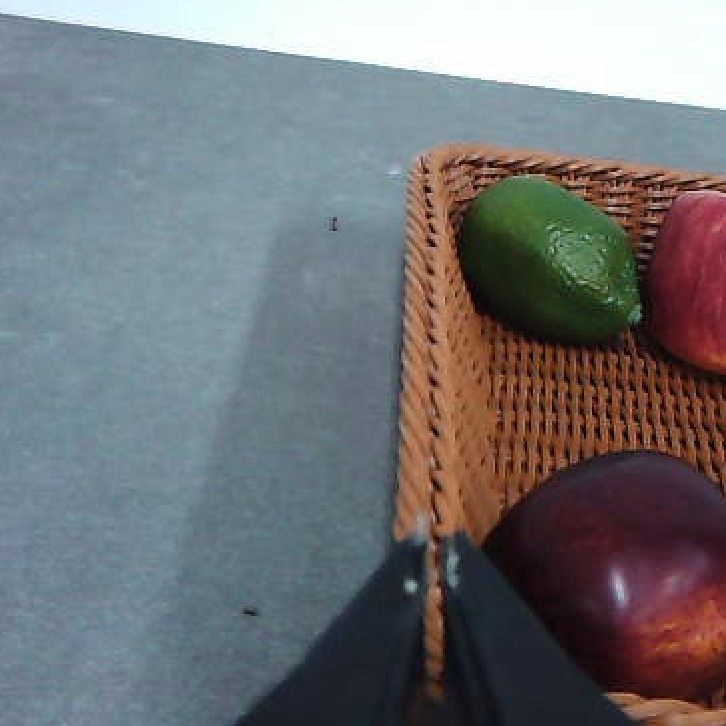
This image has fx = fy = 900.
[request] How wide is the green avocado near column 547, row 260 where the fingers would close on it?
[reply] roughly 5.6 centimeters
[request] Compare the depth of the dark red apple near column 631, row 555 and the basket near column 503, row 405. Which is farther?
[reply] the basket
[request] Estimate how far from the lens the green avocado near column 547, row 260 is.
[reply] 34.9 centimeters from the camera.
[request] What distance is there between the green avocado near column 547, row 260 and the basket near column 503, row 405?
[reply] Just about 6.0 centimeters.
